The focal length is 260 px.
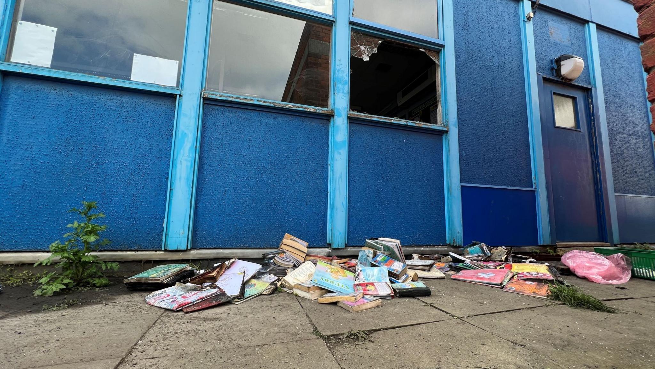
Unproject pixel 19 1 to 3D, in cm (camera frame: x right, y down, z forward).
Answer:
(-325, -192, 276)

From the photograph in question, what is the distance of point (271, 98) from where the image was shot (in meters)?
3.48

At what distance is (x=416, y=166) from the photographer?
3924mm

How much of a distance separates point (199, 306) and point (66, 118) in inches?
97.9

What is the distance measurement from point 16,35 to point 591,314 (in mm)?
5879

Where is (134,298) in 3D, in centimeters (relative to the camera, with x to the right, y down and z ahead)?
(-160, 94, 217)

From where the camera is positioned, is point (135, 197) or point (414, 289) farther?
point (135, 197)

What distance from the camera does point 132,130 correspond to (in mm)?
2889

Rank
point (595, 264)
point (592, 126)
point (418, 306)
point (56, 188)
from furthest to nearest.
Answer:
point (592, 126) → point (595, 264) → point (56, 188) → point (418, 306)

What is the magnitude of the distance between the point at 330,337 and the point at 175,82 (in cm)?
317

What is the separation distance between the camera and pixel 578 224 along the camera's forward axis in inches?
191

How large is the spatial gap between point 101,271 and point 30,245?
2.10 ft

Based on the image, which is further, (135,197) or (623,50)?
(623,50)

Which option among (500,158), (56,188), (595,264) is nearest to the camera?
(56,188)

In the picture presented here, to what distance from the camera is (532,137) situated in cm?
465

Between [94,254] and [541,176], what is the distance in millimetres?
6402

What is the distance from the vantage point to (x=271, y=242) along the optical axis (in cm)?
321

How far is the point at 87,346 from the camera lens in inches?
54.3

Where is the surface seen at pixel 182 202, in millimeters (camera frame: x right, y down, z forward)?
(-1615, 198, 2916)

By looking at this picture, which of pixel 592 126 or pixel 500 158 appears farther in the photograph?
pixel 592 126

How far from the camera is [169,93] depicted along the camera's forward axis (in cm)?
300

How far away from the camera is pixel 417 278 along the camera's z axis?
2730 millimetres

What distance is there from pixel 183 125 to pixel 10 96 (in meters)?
1.57
